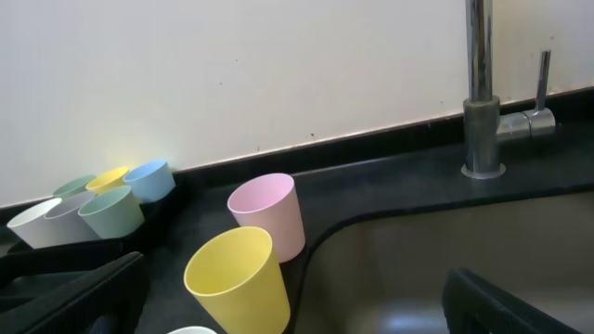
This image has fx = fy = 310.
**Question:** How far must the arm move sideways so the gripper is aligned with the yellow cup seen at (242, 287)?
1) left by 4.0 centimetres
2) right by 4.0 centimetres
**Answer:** 1

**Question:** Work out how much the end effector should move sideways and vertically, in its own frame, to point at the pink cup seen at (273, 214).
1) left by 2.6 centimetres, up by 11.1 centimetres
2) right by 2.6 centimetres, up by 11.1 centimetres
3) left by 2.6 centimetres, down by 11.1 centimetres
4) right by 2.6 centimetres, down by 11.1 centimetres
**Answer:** 3

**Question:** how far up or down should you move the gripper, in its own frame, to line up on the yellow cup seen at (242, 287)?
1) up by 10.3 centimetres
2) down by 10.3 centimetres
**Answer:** 2

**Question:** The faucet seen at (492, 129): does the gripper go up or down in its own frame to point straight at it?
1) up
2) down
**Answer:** 2

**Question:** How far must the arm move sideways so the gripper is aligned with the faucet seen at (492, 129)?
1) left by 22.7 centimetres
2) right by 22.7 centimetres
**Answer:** 2

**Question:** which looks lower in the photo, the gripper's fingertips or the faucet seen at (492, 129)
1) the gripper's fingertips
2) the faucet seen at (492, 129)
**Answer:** 1

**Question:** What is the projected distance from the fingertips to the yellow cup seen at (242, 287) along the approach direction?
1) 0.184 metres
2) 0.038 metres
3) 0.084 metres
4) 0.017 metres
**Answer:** 3

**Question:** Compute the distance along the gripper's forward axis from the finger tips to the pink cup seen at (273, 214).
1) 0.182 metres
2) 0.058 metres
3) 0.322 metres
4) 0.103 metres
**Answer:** 1

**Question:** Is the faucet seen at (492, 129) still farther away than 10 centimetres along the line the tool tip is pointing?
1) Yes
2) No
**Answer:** 1

